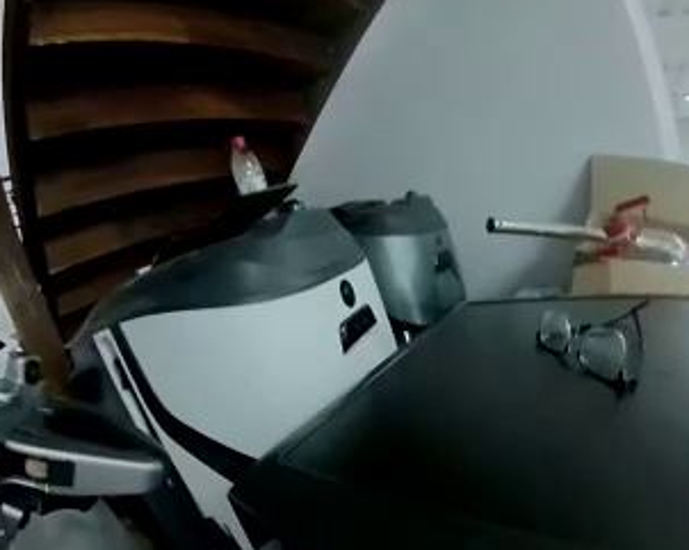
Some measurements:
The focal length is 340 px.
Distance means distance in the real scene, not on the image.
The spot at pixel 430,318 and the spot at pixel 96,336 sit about 93 centimetres from each other.
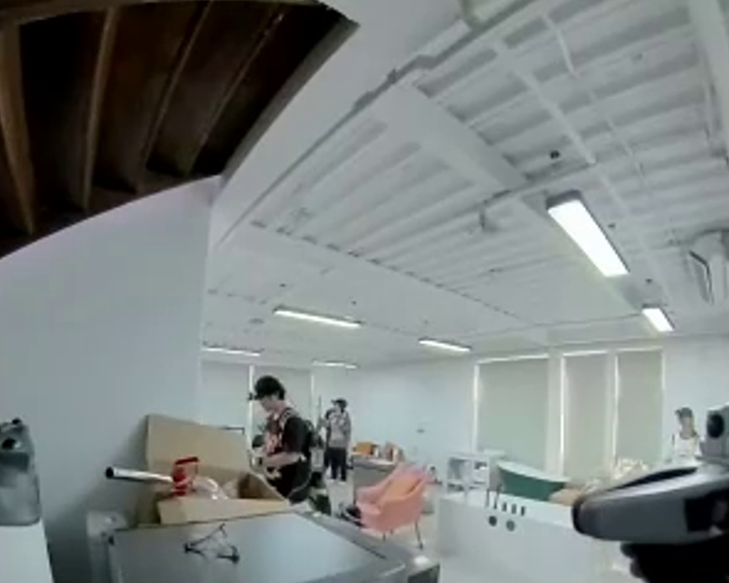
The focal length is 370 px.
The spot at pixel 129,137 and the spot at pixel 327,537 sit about 168 centimetres from each other.
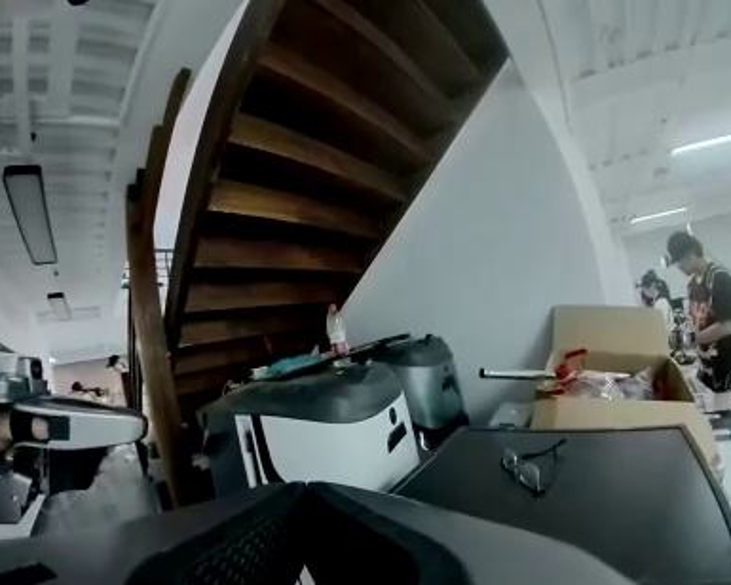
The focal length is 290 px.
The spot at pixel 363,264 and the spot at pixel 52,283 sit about 354 centimetres from each other.
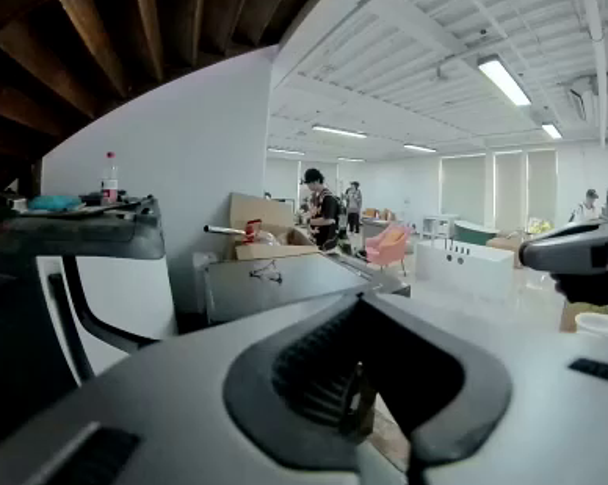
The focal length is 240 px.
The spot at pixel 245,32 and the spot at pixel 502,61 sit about 210 centimetres from each other.
